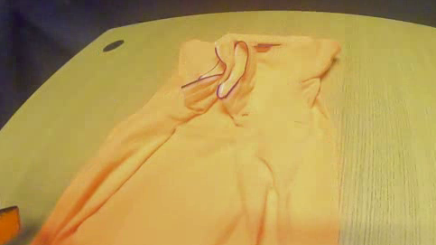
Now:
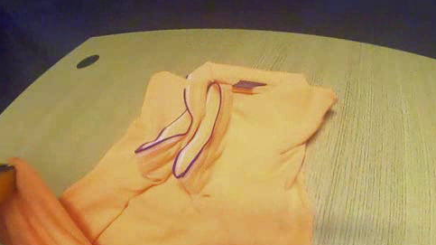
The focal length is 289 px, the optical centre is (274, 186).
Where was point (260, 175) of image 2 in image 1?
[287, 99]
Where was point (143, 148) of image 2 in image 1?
[187, 84]
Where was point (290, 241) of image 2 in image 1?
[318, 140]
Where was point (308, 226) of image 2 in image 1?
[331, 130]
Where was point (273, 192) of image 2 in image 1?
[299, 109]
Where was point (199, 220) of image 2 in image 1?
[241, 131]
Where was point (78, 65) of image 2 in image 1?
[104, 49]
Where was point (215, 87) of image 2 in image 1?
[241, 44]
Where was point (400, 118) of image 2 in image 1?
[394, 63]
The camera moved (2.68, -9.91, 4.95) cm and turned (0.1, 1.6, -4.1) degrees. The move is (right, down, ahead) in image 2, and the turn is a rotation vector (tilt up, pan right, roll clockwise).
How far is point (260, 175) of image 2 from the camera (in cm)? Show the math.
Same point in image 1: (287, 99)
Lens distortion: too large to triangulate
Depth ≈ 26.7 cm
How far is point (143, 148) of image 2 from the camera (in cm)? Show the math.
Same point in image 1: (187, 84)
Lens distortion: too large to triangulate
Depth ≈ 25.9 cm
